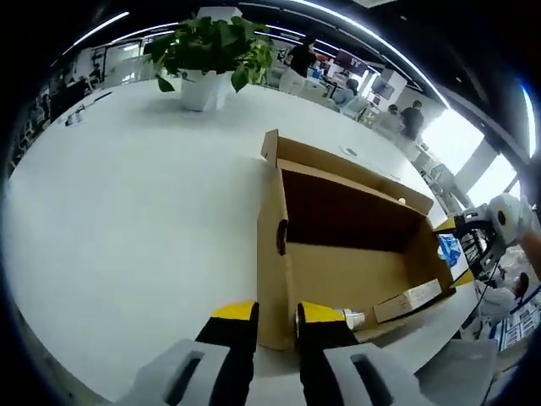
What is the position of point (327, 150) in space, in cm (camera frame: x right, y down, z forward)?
(13.5, -19.5, 45.4)

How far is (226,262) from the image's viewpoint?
19.0 centimetres

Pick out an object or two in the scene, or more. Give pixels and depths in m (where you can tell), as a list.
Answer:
- pack (446, 248)
- people (412, 119): 2.034 m

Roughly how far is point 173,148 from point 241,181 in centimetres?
15.9

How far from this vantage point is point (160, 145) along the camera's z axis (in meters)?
0.27

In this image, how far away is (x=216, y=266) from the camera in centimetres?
18.4

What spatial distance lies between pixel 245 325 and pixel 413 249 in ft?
1.08

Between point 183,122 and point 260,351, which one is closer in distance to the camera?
point 260,351

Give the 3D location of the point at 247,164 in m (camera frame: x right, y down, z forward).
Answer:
(-0.056, -0.100, 0.305)

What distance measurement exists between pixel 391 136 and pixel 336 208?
3174mm

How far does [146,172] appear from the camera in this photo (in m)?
0.22

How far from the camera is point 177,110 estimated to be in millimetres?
376

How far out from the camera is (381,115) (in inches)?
87.24

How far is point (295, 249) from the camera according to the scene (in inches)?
8.85

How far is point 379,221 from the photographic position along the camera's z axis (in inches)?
9.57

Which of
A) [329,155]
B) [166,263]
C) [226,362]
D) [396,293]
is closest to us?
[226,362]

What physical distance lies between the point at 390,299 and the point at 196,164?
13.95 inches

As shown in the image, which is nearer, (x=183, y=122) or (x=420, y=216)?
(x=420, y=216)
